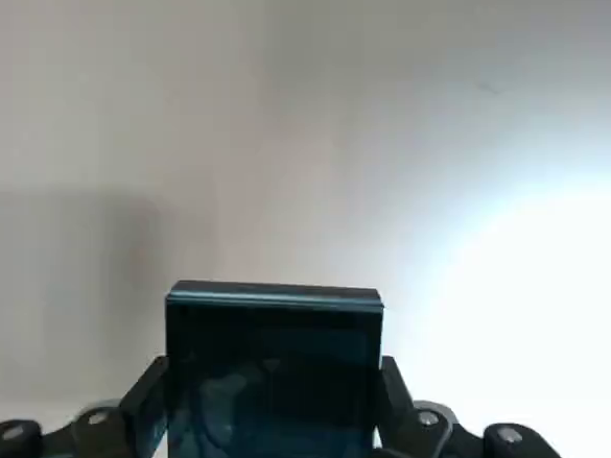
what depth is the black block at column 273, row 378 at
Give it in inches. Answer in a sentence.
Relative to the camera, the black block at column 273, row 378 sits at a depth of 5.4 inches.
Estimate how far the black block at column 273, row 378 lies from the surface at column 287, row 443 in the physical scene. Give it in inches. Answer in a sentence.
The real-world distance between the surface at column 287, row 443 and the black block at column 273, row 378 is approximately 1.0 inches.
which is deeper the surface at column 439, row 452 or the surface at column 329, row 231
Answer in a sentence.
Out of the surface at column 439, row 452 and the surface at column 329, row 231, the one further from the camera is the surface at column 329, row 231.
Compare the depth of the surface at column 165, row 250 and the surface at column 287, row 443. Which is farther? Answer in a sentence.
As for the surface at column 165, row 250 and the surface at column 287, row 443, the farther away is the surface at column 165, row 250.
Tell me the distance between the camera and the surface at column 437, row 340. Give it in inches. Answer in a sentence.
The surface at column 437, row 340 appears at a camera distance of 8.8 inches.
What's the z-distance of the surface at column 410, row 65 from the camera, in inches? Answer in a sentence.
The range from the camera to the surface at column 410, row 65 is 7.9 inches.
Please tell me the depth of the surface at column 516, row 366 as seen from the camera. Give it in inches. Answer in a sentence.
In camera coordinates, the surface at column 516, row 366 has a depth of 9.2 inches.
